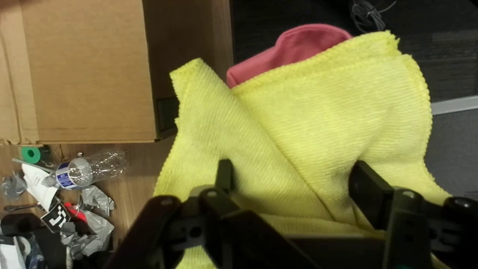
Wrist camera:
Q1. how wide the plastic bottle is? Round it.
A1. 0.07 m

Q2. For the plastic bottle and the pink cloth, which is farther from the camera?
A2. the plastic bottle

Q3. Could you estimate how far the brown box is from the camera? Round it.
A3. 0.30 m

